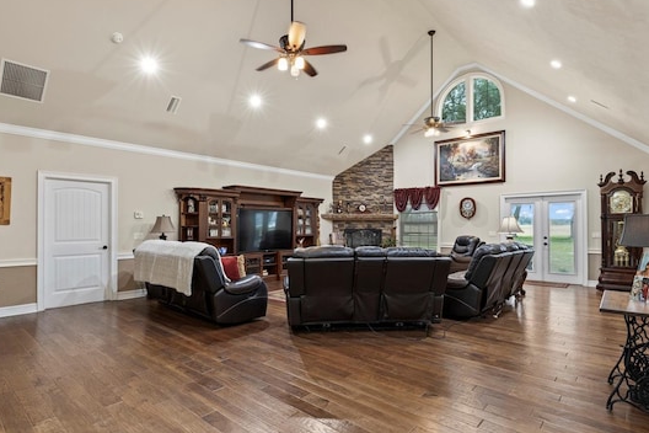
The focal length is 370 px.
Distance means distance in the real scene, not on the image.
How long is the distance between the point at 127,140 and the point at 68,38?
2.05 m

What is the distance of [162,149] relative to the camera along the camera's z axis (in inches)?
266

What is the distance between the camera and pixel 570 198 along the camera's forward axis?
780 centimetres

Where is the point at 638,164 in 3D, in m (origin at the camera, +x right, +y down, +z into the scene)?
(6.06, -1.00, 7.18)

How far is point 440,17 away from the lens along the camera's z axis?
6.32m

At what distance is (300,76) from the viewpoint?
6.63 meters

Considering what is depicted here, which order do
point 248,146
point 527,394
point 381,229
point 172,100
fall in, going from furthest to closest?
point 381,229
point 248,146
point 172,100
point 527,394

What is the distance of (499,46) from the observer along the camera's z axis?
5770 millimetres

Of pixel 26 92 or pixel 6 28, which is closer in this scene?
pixel 6 28

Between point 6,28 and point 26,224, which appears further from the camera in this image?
point 26,224

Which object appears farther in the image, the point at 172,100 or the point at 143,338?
the point at 172,100

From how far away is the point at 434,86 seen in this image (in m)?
9.15

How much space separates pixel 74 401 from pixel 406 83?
26.3 ft

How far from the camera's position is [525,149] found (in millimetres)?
8339

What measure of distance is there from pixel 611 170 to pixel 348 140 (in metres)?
5.53

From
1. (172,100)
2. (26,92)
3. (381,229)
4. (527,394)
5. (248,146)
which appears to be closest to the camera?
(527,394)

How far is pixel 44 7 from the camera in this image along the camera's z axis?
3.99 meters

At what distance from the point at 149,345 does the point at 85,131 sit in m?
3.77

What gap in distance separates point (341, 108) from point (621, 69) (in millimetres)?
4885

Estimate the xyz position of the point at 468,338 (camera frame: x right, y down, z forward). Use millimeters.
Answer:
(1586, 1347, 4023)

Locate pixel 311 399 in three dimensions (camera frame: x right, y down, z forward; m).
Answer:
(-0.10, 1.33, 2.64)

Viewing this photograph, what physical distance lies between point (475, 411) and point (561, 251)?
681 cm

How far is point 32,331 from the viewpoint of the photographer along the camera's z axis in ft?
14.0
